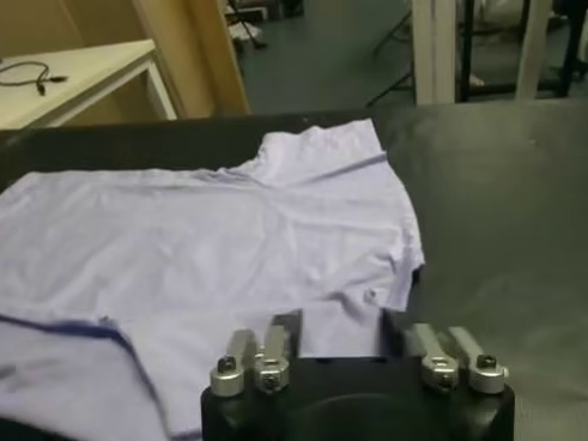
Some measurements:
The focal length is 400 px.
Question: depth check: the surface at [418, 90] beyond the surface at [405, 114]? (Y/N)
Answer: Y

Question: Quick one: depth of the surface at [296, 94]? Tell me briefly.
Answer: Measured from the camera, the surface at [296, 94] is 278.3cm away.

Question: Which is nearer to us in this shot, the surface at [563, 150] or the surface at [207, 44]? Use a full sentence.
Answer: Of the surface at [563, 150] and the surface at [207, 44], the lower depth value goes to the surface at [563, 150].

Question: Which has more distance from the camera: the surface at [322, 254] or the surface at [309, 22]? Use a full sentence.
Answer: Looking at the surface at [309, 22] and the surface at [322, 254], the one further back is the surface at [309, 22].

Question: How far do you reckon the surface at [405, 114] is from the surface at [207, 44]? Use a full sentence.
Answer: The segment joining the surface at [405, 114] and the surface at [207, 44] has a length of 206.8cm.

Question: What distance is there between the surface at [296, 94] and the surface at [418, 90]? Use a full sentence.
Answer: The straight-line distance between the surface at [296, 94] and the surface at [418, 90] is 171.7cm.

